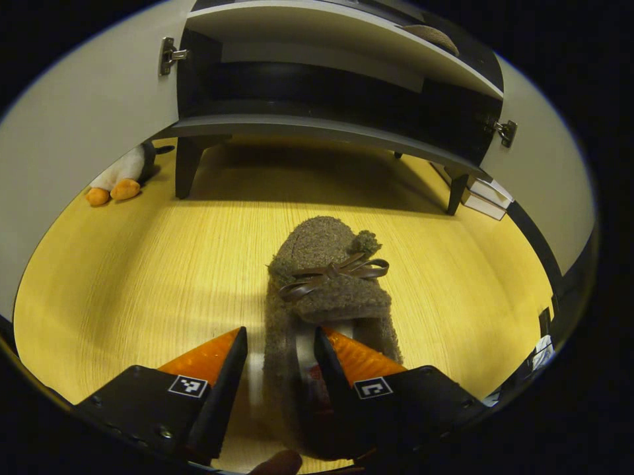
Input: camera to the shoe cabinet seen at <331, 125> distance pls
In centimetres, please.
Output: About 21.4 centimetres.
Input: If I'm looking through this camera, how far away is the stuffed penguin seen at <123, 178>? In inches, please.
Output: About 8.2 inches.
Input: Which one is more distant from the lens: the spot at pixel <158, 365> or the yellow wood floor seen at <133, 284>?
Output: The yellow wood floor seen at <133, 284>.
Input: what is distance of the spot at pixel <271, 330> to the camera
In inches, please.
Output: About 5.2 inches.
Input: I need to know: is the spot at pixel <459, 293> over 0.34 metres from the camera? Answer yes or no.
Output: No.
